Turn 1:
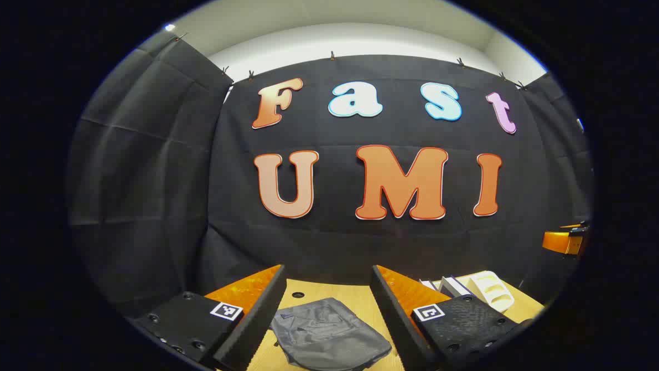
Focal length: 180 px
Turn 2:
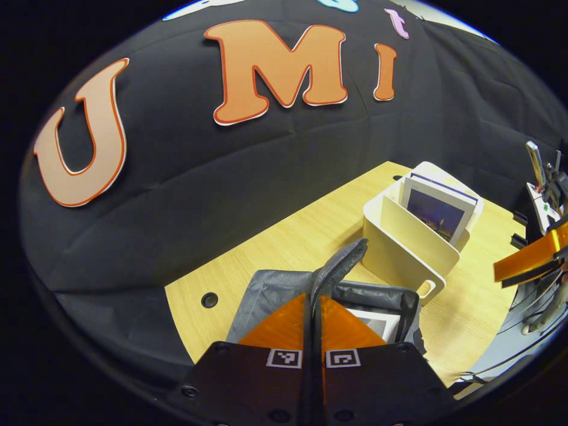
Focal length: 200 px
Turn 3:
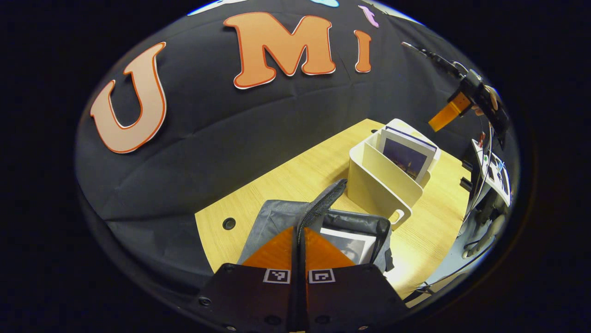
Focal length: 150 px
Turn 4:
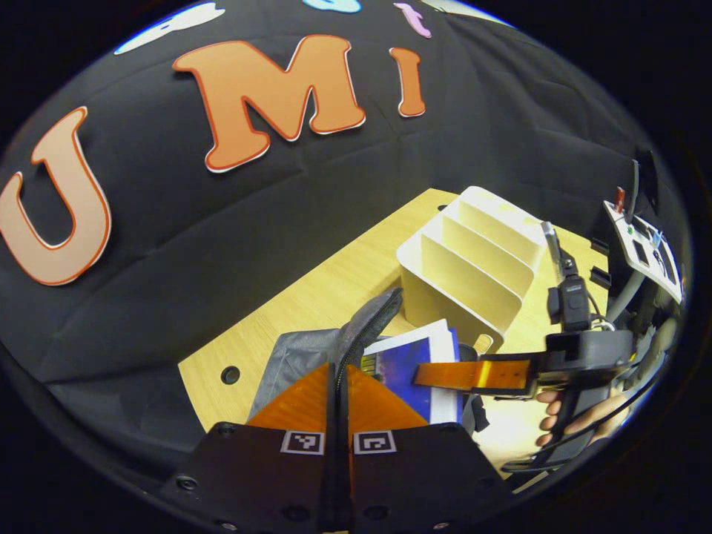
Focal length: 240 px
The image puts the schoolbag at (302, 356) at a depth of 43 cm.
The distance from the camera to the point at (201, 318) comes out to 47 cm.
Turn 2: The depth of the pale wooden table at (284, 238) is 61 cm.
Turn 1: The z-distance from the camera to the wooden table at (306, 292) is 68 cm.
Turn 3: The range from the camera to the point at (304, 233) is 12 cm.
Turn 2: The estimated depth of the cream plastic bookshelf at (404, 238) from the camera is 39 cm.
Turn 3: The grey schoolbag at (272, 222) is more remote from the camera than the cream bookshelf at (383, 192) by 11 cm.
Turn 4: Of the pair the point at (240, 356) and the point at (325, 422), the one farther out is the point at (240, 356).
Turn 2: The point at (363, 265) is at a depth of 47 cm.
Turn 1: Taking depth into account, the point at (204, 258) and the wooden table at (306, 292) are 64 cm apart.
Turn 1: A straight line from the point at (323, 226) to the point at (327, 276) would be 30 cm long.
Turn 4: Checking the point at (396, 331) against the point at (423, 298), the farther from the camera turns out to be the point at (396, 331).
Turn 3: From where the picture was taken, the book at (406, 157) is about 32 cm away.
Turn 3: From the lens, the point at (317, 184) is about 55 cm away.
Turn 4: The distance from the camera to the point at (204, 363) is 48 cm.
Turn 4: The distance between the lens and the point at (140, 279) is 31 cm.
